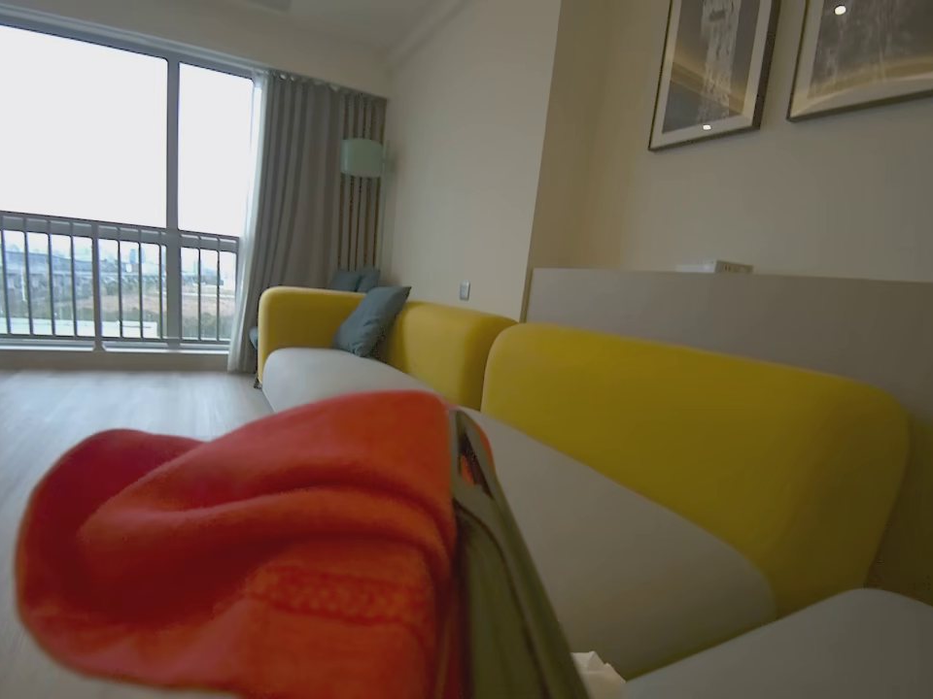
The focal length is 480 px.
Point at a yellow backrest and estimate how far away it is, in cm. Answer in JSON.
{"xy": [759, 445], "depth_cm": 89.4}
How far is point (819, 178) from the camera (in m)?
1.265
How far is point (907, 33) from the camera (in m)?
1.094
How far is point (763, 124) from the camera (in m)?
1.406
